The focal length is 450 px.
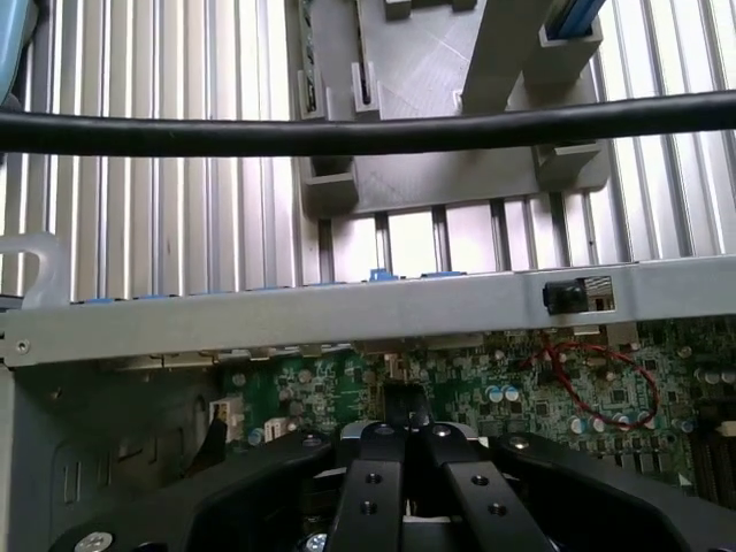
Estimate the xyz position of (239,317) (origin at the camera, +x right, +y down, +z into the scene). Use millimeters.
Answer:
(-37, 11, 132)

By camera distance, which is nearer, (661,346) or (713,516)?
(713,516)

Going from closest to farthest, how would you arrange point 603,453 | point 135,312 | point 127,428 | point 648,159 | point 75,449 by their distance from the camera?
point 135,312 < point 75,449 < point 127,428 < point 603,453 < point 648,159

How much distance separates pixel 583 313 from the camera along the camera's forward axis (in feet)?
0.423

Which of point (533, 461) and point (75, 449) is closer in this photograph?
point (533, 461)

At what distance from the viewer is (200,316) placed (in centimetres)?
13.3

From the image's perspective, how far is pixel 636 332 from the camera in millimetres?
240

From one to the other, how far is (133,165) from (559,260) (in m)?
0.307

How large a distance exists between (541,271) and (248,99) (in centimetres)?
27.2

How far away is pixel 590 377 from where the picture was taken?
0.880 feet

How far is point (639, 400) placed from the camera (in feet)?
0.867

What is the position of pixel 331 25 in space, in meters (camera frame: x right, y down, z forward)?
(-0.026, -0.185, 0.325)

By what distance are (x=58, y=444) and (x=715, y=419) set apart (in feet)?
1.059

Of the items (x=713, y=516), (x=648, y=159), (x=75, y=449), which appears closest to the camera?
(x=713, y=516)

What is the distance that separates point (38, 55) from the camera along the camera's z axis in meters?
0.342

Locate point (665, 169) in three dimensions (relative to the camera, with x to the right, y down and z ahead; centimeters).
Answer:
(20.3, -7.6, 30.4)

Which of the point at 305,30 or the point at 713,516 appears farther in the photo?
the point at 305,30

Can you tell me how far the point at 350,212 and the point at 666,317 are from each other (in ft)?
0.707

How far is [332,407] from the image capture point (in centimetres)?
27.8

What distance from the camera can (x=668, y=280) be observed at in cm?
12.7

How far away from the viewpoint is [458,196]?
305 millimetres

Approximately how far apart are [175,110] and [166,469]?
0.245 meters

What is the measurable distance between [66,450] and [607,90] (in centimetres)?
37.2
